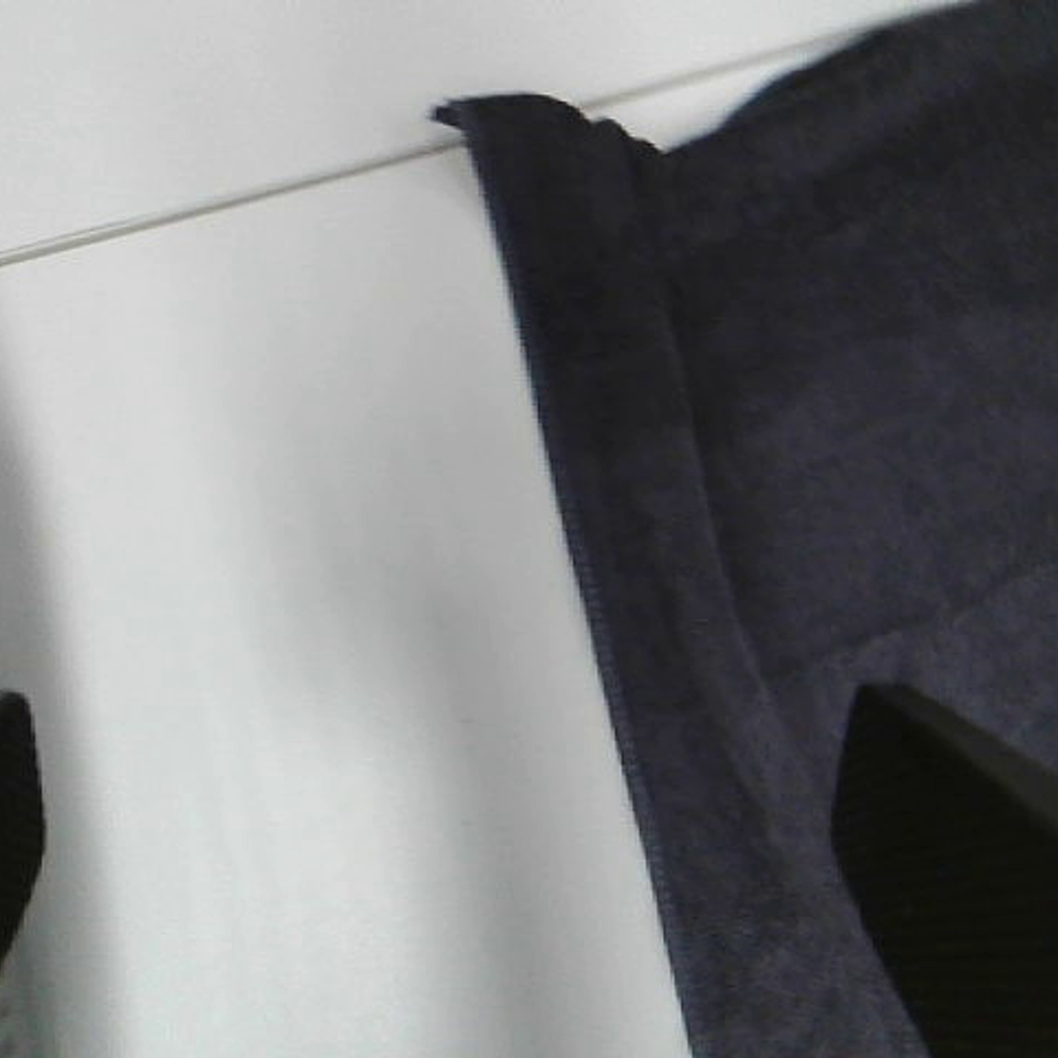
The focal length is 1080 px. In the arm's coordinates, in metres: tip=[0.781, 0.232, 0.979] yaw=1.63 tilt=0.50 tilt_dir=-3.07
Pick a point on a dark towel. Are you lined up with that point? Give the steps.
Dark towel: at (836, 336)
Going straight down, the gripper lands at: (426, 673)
Offset right in the picture: about 0.143 m
Offset up in the picture: about 0.120 m
Picture right, in the arm's axes = (cos(yaw), sin(yaw)) = (cos(1.63), sin(1.63)) = (-0.059, 0.998)
Picture up, in the arm's axes = (-sin(yaw), cos(yaw)) = (-0.998, -0.059)
Move = offset right * picture right + offset up * picture up = 0.143 * (-0.059, 0.998) + 0.120 * (-0.998, -0.059) = (-0.128, 0.136) m
New position = tip + move = (0.781, 0.232) + (-0.128, 0.136) = (0.653, 0.368) m
Length of the move = sqrt((-0.128)^2 + 0.136^2) = 0.187 m
Lined up (within 0.02 m)? 0.187 >= 0.02, so no
